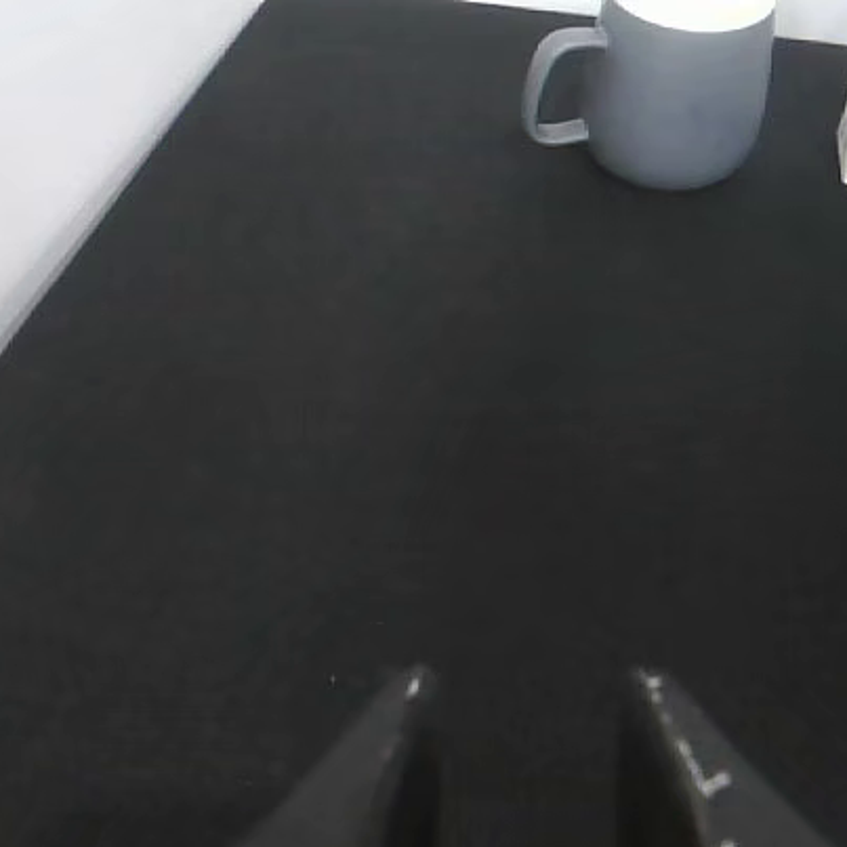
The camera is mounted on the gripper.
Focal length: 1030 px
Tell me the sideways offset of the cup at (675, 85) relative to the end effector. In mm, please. I'd say 71 mm right.
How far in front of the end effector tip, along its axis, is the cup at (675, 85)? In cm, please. 39.7 cm ahead.
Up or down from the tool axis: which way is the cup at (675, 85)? Move the gripper up.
